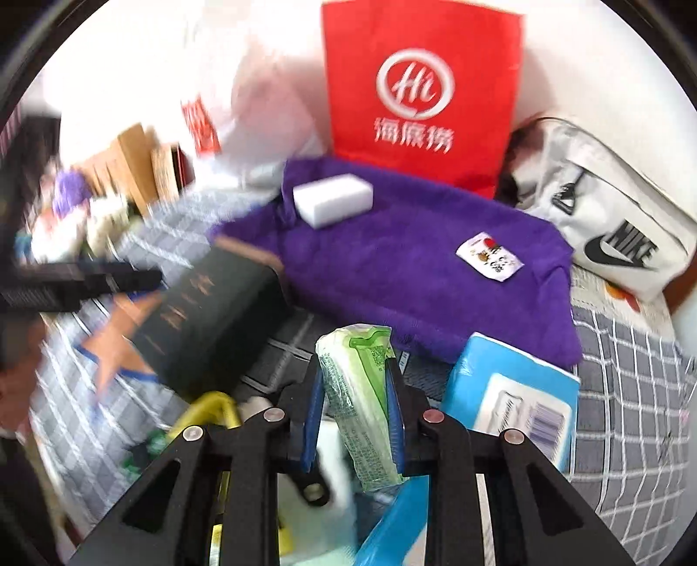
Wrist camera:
**When you look at this photo, can you tell me which of the two, the spot at pixel (206, 232) or the blue tissue pack seen at (514, 405), is positioned farther away from the camera that took it?**
The spot at pixel (206, 232)

**Along the viewing direction, how far away is the green tissue pack seen at (358, 401)?**
9.9 cm

**How do the spot at pixel (407, 399) and the spot at pixel (580, 310) compare, which is closer to the camera?**
The spot at pixel (407, 399)

**Does the spot at pixel (232, 220) fall at a range of less than 11 cm from the camera? (yes/no)**
No

**i need the depth for the spot at pixel (530, 360)**
13.4 cm

